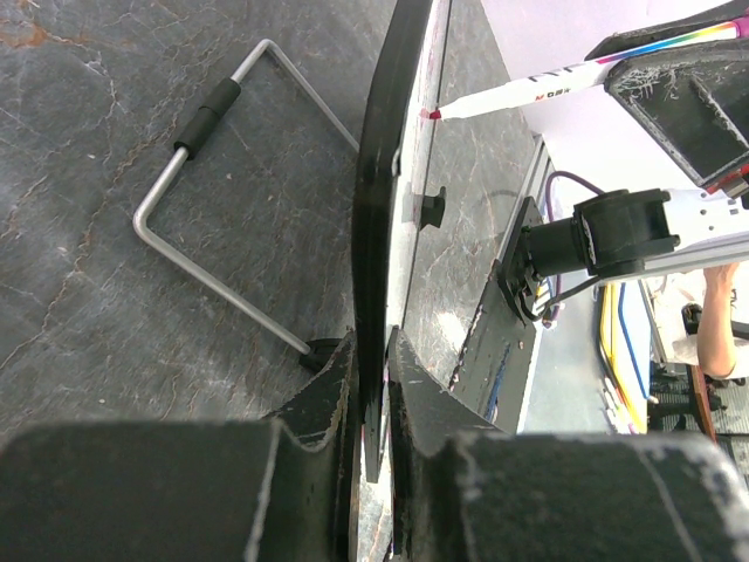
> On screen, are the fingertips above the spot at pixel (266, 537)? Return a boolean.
true
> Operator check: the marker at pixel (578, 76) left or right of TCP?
right
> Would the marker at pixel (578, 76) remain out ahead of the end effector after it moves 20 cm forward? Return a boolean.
false
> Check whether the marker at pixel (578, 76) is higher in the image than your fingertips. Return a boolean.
true
